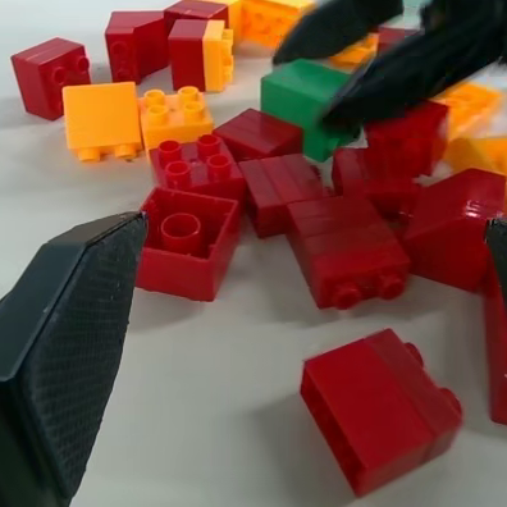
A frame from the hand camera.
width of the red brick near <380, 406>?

Width-wise, the red brick near <380, 406> comes in at 1.3 in.

